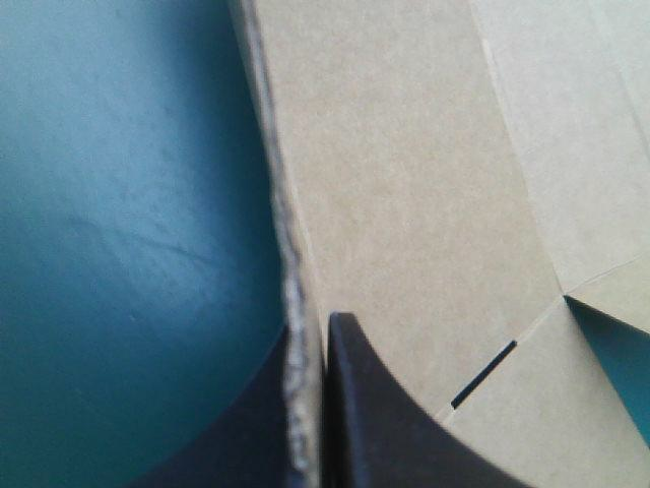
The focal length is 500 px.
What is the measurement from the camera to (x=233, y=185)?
25.8cm

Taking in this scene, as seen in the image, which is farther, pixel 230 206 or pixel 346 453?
pixel 230 206

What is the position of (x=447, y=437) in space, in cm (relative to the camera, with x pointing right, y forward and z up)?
(1.8, 7.0, -3.0)

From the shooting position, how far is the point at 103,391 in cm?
22.9

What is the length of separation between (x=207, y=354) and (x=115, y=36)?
0.167 meters

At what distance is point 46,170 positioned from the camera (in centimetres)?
24.1

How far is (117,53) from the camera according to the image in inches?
10.15

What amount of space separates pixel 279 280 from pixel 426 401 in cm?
9.0

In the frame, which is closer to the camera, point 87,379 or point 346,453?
point 346,453

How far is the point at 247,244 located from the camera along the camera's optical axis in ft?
0.834

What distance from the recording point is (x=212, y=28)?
0.893 ft

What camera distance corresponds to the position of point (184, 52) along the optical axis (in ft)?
0.874

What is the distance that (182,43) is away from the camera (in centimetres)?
26.7

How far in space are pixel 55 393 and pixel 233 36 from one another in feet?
0.645

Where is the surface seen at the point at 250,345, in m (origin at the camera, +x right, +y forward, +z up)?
(-0.034, 0.245, -0.062)

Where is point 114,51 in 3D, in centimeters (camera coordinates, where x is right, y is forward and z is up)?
(-10.5, 25.8, 8.5)

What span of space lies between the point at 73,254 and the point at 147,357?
0.059 meters

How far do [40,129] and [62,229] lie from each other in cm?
5.0

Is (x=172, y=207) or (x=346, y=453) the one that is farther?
(x=172, y=207)

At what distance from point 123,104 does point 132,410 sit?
0.147 meters

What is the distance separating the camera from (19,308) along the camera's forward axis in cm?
22.9
